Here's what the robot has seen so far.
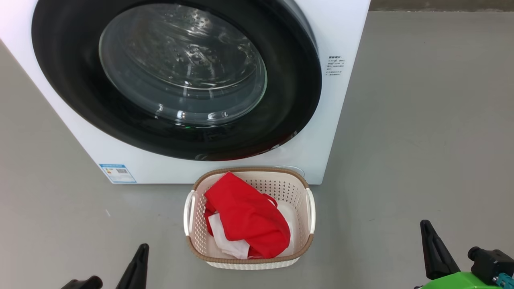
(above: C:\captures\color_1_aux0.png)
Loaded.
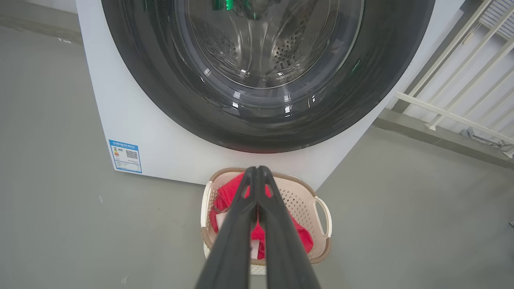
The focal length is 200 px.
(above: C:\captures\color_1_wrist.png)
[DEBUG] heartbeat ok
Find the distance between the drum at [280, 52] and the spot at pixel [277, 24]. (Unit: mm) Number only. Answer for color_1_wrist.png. 50
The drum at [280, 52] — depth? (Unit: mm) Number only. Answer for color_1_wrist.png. 390
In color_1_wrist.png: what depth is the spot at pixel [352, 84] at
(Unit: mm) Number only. 358
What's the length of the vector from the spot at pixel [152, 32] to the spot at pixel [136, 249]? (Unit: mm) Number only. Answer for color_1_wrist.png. 451
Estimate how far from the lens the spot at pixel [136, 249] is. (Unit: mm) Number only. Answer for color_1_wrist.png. 438
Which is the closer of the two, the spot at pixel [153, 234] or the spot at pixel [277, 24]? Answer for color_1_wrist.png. spot at pixel [277, 24]
